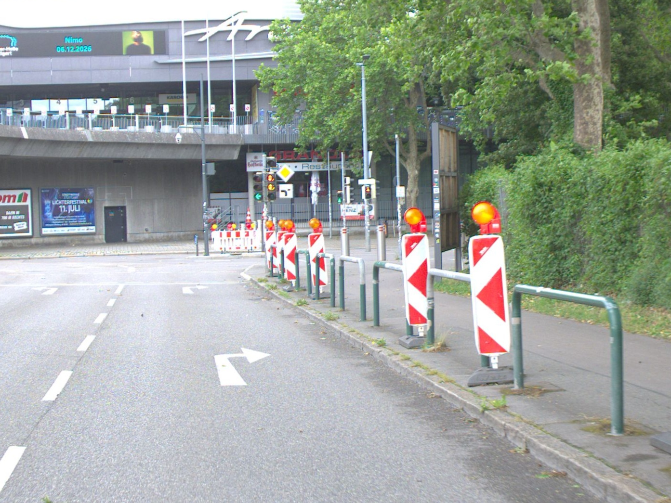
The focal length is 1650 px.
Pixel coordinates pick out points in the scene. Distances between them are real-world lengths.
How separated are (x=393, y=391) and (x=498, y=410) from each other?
2907 millimetres

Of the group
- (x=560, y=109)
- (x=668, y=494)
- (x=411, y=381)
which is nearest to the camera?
(x=668, y=494)

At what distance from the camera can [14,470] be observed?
10337 mm

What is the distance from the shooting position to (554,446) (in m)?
10.7

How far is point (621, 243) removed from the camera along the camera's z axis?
24589 millimetres

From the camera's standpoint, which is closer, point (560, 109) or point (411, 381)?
point (411, 381)

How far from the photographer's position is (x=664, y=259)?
22.8 meters

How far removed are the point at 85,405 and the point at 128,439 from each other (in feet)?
7.36

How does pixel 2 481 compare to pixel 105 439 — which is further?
pixel 105 439

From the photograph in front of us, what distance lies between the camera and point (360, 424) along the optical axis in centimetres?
1276

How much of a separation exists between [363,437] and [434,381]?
11.9 feet

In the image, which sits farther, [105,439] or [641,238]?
[641,238]

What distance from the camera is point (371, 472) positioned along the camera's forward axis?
1017 centimetres

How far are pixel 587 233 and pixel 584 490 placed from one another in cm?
1739

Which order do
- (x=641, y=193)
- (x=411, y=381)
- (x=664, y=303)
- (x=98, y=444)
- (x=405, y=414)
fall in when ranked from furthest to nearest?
(x=641, y=193)
(x=664, y=303)
(x=411, y=381)
(x=405, y=414)
(x=98, y=444)

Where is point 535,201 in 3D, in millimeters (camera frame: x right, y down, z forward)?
(3377, -839, 27920)

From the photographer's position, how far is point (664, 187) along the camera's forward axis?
22.6 m

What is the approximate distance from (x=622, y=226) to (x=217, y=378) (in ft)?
32.6

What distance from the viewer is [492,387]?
14.0 meters

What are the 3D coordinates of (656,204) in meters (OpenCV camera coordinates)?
(4.51, -0.66, 23.36)

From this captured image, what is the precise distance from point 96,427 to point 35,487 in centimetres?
286

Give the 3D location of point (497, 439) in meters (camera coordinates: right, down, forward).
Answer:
(1.15, 1.32, 11.75)

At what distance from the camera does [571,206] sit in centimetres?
2715
